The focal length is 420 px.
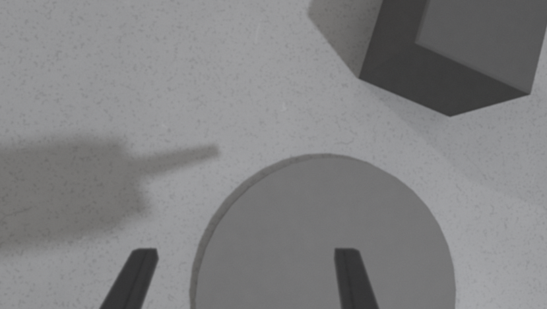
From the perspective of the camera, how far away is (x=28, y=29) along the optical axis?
0.15 m

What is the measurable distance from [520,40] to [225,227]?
11.9 cm

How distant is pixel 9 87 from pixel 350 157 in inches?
5.01

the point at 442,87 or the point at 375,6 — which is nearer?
the point at 442,87

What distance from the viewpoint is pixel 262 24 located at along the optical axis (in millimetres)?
168

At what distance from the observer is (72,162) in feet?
0.49

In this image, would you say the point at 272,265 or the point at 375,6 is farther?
the point at 375,6

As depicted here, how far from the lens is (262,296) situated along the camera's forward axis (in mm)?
154

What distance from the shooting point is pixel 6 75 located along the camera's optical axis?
5.75 inches

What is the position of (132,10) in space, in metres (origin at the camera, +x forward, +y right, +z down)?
(0.157, -0.053, -0.054)

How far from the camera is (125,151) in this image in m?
0.15

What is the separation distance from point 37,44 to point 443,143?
0.16m

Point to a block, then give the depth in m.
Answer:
[457,49], 0.134 m

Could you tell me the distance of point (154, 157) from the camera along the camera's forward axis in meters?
0.15

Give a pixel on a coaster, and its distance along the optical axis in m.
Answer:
(303, 232), 0.160 m

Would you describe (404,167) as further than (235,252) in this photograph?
Yes

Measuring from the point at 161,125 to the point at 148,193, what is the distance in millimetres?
25

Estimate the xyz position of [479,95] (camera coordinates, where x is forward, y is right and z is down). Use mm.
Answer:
(152, 75, -21)

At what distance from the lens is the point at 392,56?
0.15 m
